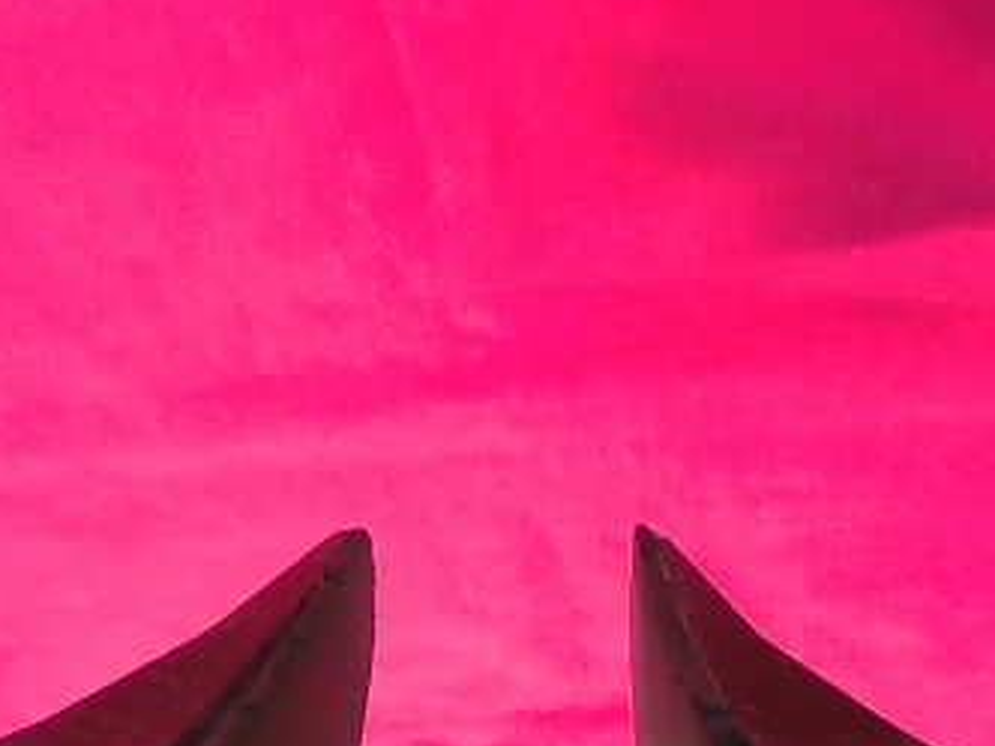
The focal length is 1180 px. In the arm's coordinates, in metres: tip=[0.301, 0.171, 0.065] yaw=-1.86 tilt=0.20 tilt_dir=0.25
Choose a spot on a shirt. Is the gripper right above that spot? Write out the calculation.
Shirt: pixel (519, 94)
Spot straight below the gripper: (544, 312)
Error right in the picture: about -0.003 m
Error up in the picture: about 0.038 m
Picture right, in the arm's axes = (cos(yaw), sin(yaw)) = (cos(-1.86), sin(-1.86)) = (-0.285, -0.958)
Picture up, in the arm's axes = (-sin(yaw), cos(yaw)) = (0.958, -0.285)
Move = error right * picture right + error up * picture up = -0.003 * (-0.285, -0.958) + 0.038 * (0.958, -0.285) = (0.037, -0.008) m
New position = tip + move = (0.301, 0.171) + (0.037, -0.008) = (0.338, 0.163) m
Distance to move = sqrt(0.037^2 + (-0.008)^2) = 0.038 m
Lined up (within 0.02 m)? 0.038 >= 0.02, so no
